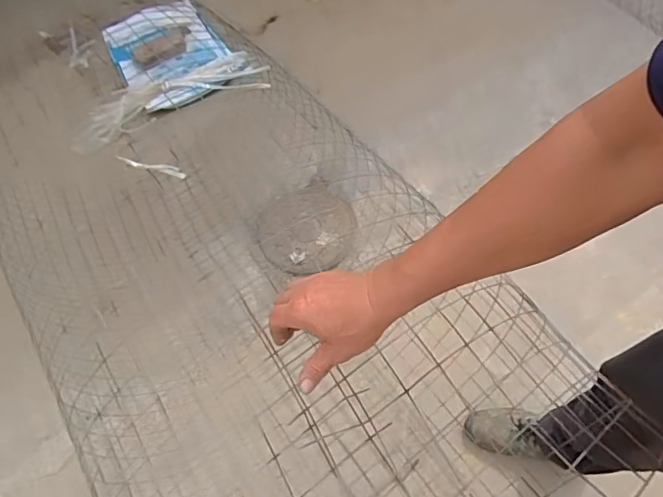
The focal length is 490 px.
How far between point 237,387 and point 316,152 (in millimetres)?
725

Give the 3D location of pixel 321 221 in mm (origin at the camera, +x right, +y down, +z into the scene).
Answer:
(-32, -79, 1454)

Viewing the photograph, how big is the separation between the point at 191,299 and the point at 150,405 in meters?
0.38

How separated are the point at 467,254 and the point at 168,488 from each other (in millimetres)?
838

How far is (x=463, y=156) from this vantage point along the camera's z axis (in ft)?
5.64

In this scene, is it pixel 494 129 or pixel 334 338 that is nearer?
pixel 334 338

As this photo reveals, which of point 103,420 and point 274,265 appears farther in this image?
point 274,265

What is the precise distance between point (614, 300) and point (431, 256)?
1067 mm

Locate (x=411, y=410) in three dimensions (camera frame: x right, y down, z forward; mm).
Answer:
(187, 381, 1163)

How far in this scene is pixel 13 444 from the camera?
1.20m

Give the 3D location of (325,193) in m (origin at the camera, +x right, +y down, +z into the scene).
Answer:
(-0.021, -0.174, 1.532)

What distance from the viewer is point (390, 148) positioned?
1.68 m

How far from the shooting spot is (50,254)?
1.27 m

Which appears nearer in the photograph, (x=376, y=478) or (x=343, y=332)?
(x=343, y=332)

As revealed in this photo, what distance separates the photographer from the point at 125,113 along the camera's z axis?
0.85m

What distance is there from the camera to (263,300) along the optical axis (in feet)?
4.70

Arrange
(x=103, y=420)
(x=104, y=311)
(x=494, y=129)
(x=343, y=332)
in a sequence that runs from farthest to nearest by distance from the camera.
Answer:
(x=494, y=129) > (x=104, y=311) > (x=103, y=420) > (x=343, y=332)

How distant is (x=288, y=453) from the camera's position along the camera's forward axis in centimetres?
115.9

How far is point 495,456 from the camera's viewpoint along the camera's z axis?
3.549ft

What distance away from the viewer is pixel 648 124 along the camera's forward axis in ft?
1.04

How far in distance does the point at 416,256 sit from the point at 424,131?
1376 millimetres

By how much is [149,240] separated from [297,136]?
21.32 inches

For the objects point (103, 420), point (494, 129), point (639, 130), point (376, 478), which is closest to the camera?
point (639, 130)
